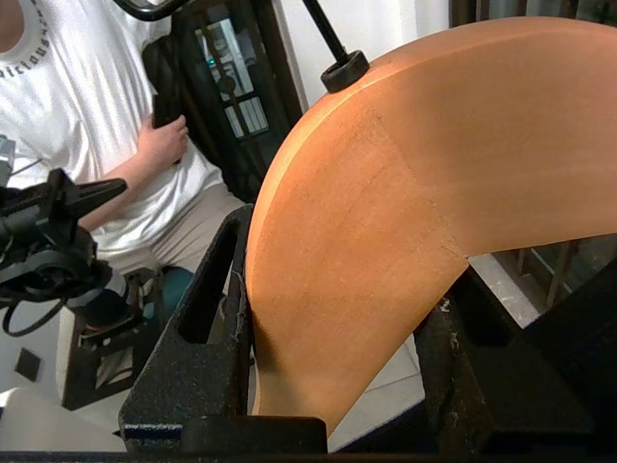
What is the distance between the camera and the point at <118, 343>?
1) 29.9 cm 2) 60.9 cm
2
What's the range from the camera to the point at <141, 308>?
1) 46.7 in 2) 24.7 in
2
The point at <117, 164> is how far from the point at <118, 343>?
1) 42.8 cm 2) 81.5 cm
1
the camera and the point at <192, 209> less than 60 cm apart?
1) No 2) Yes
1
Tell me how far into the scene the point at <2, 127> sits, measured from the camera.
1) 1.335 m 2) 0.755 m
2
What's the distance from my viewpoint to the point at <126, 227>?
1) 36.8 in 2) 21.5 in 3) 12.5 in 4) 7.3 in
1
